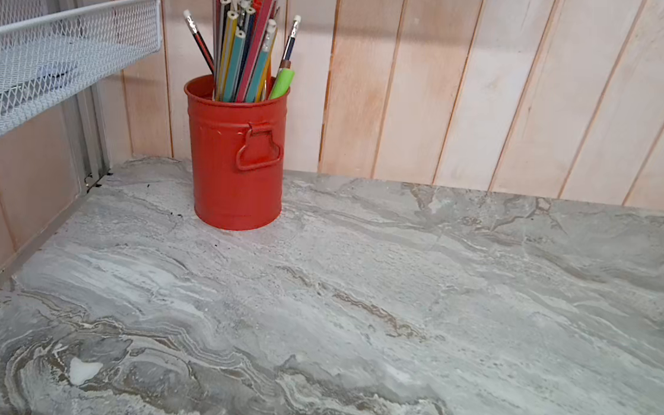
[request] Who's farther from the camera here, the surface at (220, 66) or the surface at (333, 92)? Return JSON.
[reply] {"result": "surface at (333, 92)"}
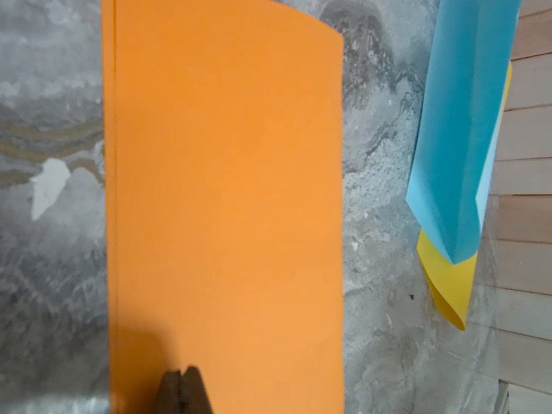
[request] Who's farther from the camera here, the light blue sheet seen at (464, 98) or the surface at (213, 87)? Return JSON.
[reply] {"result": "light blue sheet seen at (464, 98)"}
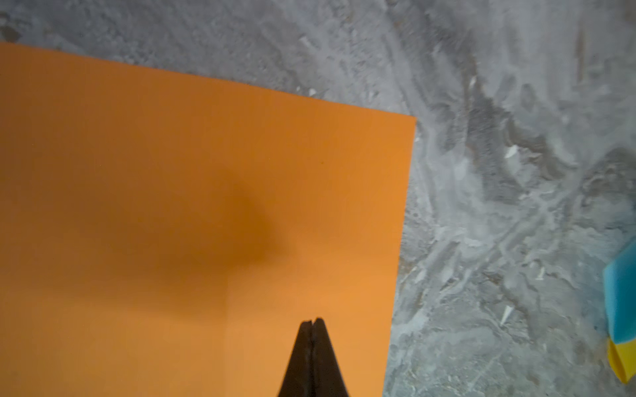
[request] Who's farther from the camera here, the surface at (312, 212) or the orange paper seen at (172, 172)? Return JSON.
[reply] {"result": "surface at (312, 212)"}
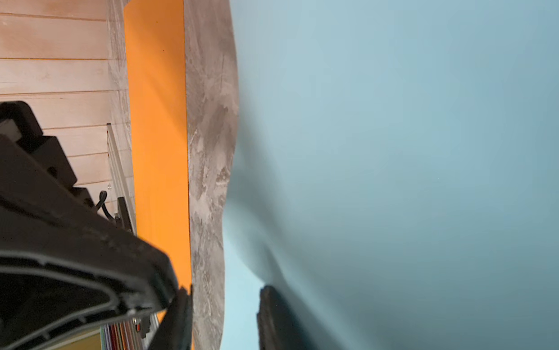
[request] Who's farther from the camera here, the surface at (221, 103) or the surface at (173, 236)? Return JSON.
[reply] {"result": "surface at (173, 236)"}
